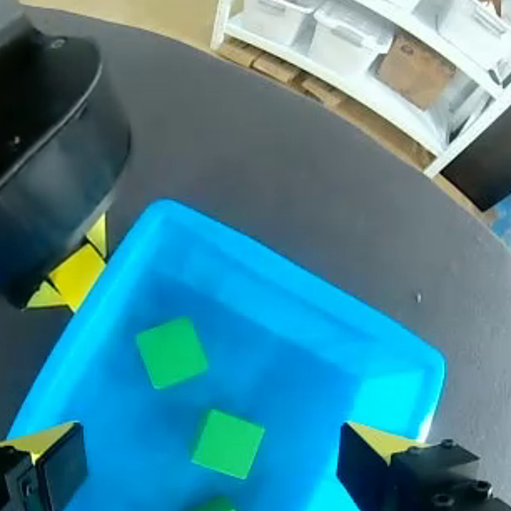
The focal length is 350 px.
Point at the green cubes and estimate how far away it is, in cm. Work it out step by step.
Position in the image: (172, 353)
Endpoints: (161, 323), (183, 381)
Span in the image = √((183 - 161)² + (381 - 323)²) = 62 px
Real span ≈ 3.1 cm
Depth = focal length × real span / span in the image = 350 × 3.1 / 62 = 17.5 cm
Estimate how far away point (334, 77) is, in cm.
111.5
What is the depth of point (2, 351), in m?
0.19
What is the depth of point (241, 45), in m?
1.22
